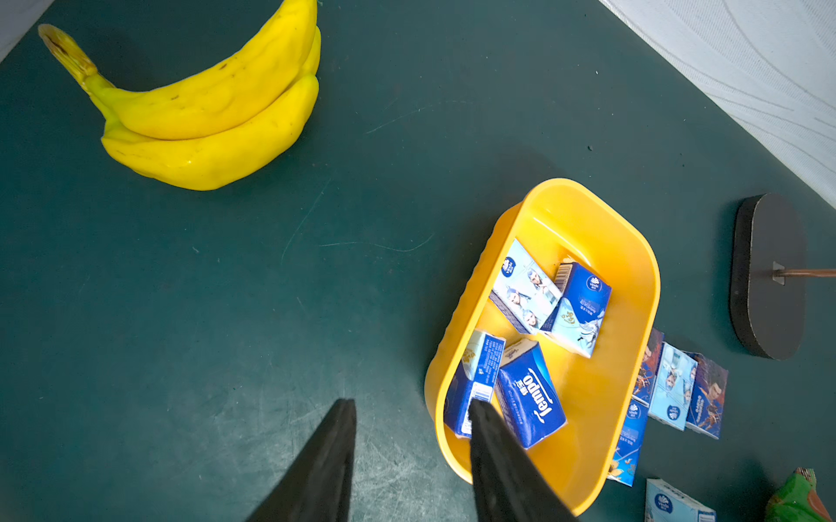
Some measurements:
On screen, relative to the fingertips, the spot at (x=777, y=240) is higher.
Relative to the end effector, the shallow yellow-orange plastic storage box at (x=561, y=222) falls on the right.
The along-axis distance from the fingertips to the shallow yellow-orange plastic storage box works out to 9 inches.
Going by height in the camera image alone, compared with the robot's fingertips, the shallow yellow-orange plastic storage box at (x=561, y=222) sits higher.
